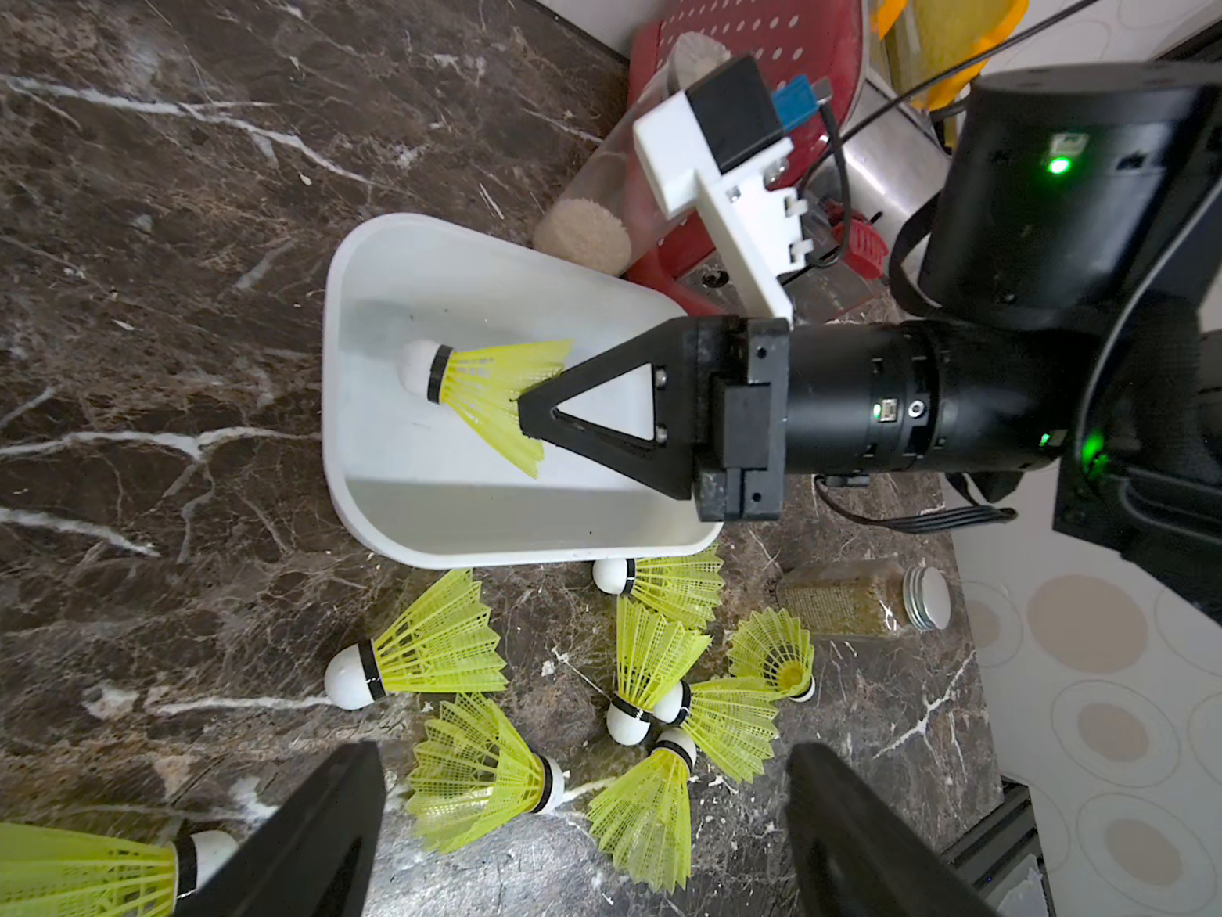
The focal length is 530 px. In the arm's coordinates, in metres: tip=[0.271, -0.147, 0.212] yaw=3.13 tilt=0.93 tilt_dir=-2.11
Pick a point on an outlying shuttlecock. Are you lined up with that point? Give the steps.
Outlying shuttlecock: pixel (482, 379)
Spot straight below the gripper: (359, 691)
Gap right in the image ≈ 0.028 m
Gap up in the image ≈ 0.128 m
Image right, in the arm's axes = (cos(yaw), sin(yaw)) = (cos(3.13), sin(3.13)) = (-1.000, 0.012)
Image up, in the arm's axes = (-sin(yaw), cos(yaw)) = (-0.012, -1.000)
Move = gap right × image right + gap up × image up = 0.028 × (-1.000, 0.012) + 0.128 × (-0.012, -1.000) = (-0.030, -0.128) m
New position = tip + move = (0.271, -0.147) + (-0.030, -0.128) = (0.241, -0.275) m
Distance to move = √((-0.030)² + (-0.128)²) = 0.131 m
Lined up (within 0.02 m)? 0.131 ≥ 0.02, so no
